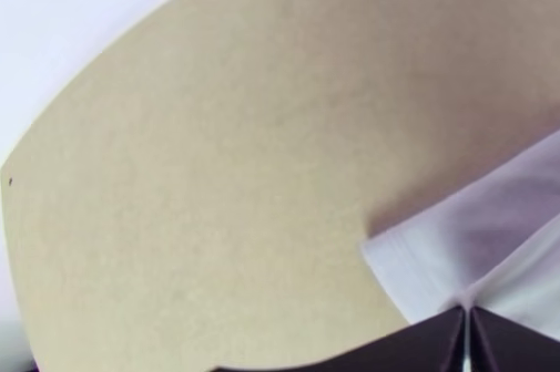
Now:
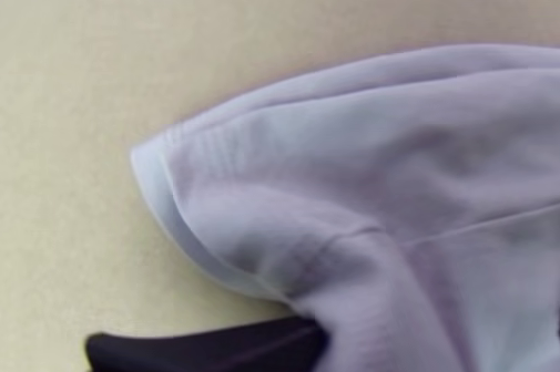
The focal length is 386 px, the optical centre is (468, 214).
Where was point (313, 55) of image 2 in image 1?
[464, 155]
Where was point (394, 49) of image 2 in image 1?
[519, 128]
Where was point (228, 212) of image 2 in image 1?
[464, 294]
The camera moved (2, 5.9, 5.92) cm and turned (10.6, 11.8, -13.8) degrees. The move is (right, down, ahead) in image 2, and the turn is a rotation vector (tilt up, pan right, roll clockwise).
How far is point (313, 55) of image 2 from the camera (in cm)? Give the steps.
Match in image 1: (464, 155)
Lens distortion: too large to triangulate
Depth by eye ~ 12.3 cm
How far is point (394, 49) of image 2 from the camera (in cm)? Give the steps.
Match in image 1: (519, 128)
Lens distortion: too large to triangulate
Depth by eye ~ 13.7 cm
